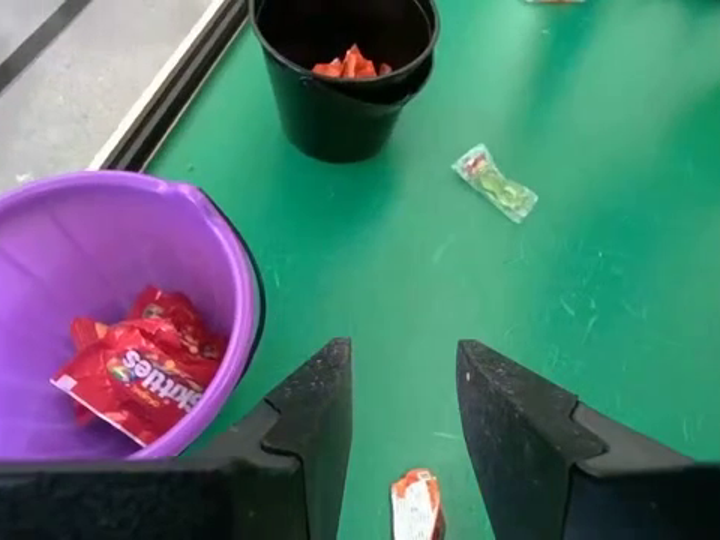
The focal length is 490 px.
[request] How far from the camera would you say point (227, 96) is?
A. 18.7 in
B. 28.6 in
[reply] A. 18.7 in
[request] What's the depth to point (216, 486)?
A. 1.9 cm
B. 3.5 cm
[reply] B. 3.5 cm
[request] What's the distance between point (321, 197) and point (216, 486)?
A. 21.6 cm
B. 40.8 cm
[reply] B. 40.8 cm
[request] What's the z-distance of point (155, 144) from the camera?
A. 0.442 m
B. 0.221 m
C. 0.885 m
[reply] A. 0.442 m
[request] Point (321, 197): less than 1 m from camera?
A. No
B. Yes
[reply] B. Yes
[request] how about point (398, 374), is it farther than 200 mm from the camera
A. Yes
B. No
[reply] A. Yes
